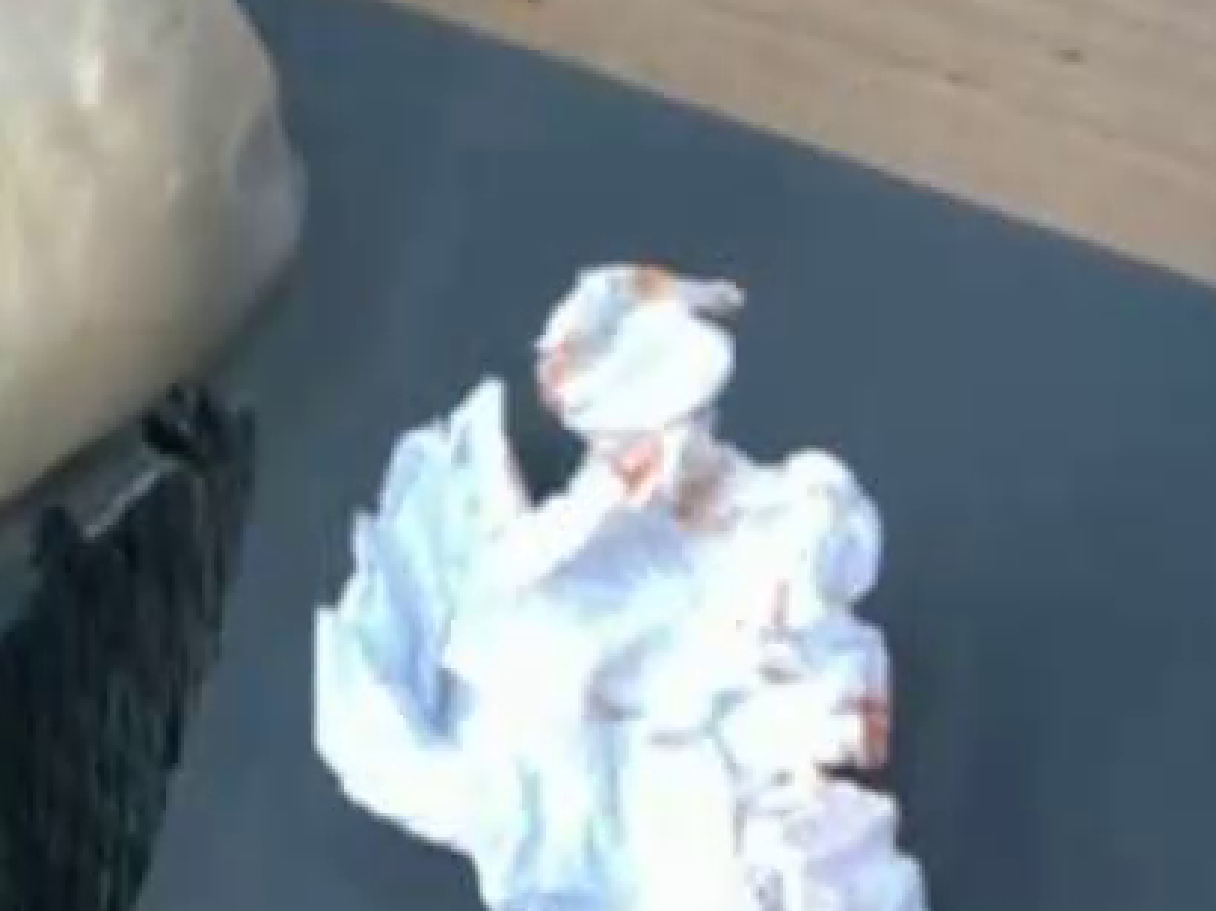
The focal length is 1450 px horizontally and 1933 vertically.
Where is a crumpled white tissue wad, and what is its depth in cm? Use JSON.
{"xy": [633, 660], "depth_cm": 17.1}
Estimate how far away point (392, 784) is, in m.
0.17
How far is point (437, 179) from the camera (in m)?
0.24
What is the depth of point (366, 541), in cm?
19.0
